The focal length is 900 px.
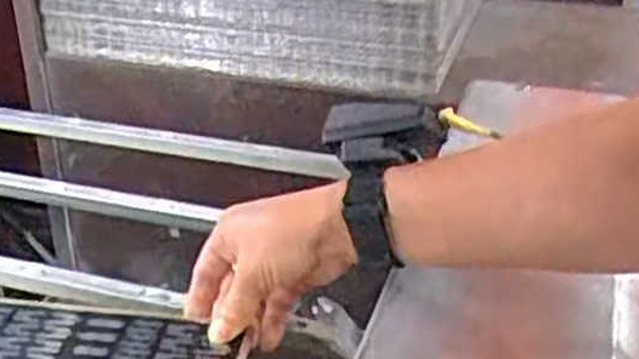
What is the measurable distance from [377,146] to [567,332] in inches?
5.84

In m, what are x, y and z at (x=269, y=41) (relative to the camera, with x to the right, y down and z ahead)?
(-0.051, -0.139, 0.898)

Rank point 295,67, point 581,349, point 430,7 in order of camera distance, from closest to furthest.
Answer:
1. point 581,349
2. point 430,7
3. point 295,67

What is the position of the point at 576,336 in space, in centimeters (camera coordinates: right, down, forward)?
(14.2, 8.7, 51.2)

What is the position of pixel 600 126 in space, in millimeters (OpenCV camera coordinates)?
(143, -27, 463)

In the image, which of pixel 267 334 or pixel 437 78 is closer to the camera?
pixel 267 334

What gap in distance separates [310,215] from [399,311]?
75 millimetres

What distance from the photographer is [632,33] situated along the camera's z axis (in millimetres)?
1089

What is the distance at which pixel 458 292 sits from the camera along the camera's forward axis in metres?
0.541

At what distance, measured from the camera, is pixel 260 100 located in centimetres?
93.1

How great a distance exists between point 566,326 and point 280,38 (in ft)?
1.533

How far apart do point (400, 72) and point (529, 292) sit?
1.206 feet

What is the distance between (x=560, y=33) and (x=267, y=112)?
1.246 feet

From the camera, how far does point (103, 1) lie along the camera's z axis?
95.9 centimetres

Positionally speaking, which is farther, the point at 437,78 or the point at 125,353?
the point at 437,78

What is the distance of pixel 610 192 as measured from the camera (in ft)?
1.491

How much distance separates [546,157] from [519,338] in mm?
107

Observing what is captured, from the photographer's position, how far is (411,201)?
1.667 feet

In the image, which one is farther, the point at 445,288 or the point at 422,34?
the point at 422,34

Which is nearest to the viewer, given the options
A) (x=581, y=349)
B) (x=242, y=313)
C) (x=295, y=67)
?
(x=581, y=349)

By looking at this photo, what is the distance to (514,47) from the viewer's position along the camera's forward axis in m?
1.016

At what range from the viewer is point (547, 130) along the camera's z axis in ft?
1.572

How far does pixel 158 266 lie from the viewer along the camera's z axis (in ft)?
4.063
